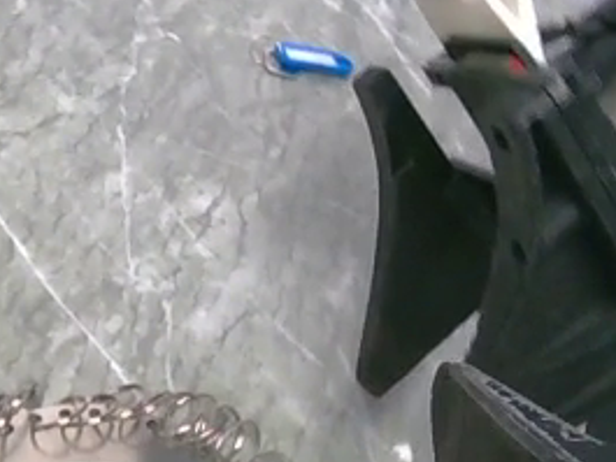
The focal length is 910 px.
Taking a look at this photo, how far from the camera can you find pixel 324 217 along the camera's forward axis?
1.507 ft

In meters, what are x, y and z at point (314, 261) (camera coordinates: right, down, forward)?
(0.003, 0.015, 0.439)

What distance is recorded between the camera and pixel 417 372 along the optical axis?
0.418 m

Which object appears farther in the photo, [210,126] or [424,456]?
[210,126]

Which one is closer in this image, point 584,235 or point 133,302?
point 584,235

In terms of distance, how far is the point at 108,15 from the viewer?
0.502m

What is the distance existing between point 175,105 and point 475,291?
197 mm

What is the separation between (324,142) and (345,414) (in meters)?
0.165

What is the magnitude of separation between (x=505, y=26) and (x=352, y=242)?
0.651ft

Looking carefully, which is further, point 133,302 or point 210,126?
point 210,126

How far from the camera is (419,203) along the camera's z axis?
34.3cm

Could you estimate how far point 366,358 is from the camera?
1.161 feet

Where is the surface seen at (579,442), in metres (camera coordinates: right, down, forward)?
(0.032, 0.025, 0.111)

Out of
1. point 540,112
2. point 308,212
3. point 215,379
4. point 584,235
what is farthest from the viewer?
point 308,212

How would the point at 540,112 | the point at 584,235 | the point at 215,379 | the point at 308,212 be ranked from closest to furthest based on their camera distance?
the point at 540,112 → the point at 584,235 → the point at 215,379 → the point at 308,212

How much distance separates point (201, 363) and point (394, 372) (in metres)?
0.081

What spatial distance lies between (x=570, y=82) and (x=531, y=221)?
0.038 metres

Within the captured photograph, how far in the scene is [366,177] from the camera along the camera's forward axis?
489mm

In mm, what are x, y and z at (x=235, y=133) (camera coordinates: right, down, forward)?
(-38, -51, 477)

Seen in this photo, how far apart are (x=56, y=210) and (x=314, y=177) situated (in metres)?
0.138

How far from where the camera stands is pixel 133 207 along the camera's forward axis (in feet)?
1.382

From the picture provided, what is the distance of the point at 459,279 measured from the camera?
1.170 feet

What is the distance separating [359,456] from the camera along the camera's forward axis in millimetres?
378
